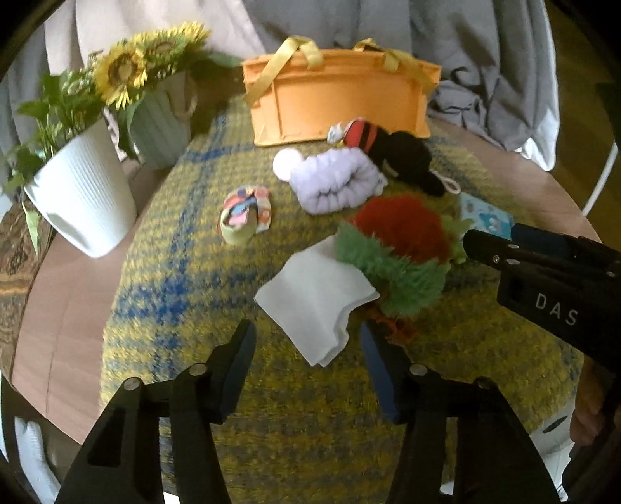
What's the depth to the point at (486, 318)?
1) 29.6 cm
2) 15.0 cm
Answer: 2
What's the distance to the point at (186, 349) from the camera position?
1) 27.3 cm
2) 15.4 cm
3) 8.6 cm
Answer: 2
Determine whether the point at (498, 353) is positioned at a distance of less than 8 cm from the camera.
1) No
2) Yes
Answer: 1
